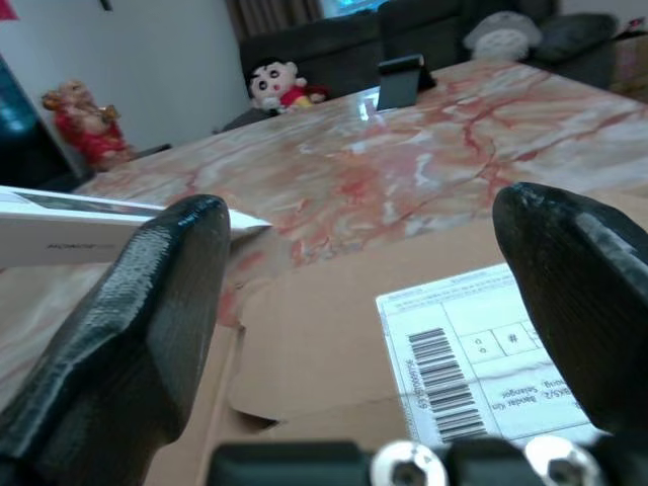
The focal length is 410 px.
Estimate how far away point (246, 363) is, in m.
0.201
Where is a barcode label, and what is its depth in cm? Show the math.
Location: (451, 399)
Edges: (425, 392), (465, 379)
Span in pixels = sqrt((465 - 425)**2 + (392 - 379)**2) = 42 px
Physical span ~ 1.6 cm
Distance from the camera = focal length * physical span / span in pixels = 410 * 1.6 / 42 = 15.6 cm
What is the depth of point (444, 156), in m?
0.403
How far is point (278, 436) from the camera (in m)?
0.161
